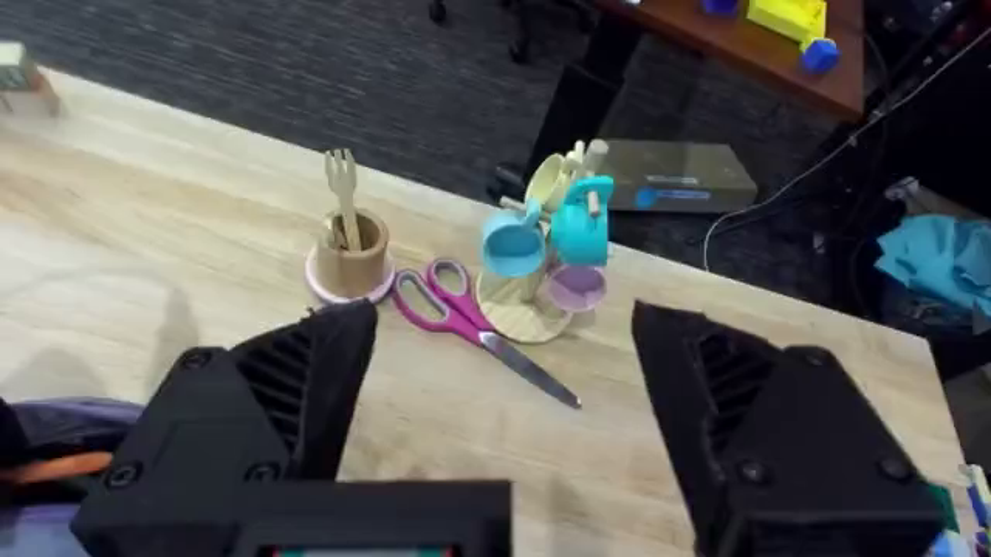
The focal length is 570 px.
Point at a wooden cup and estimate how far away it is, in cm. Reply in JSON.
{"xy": [349, 269], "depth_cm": 47.4}
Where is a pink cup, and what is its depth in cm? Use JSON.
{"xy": [576, 283], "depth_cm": 51.4}
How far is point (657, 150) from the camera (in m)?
1.832
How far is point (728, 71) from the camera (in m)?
2.395
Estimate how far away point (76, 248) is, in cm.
48.6
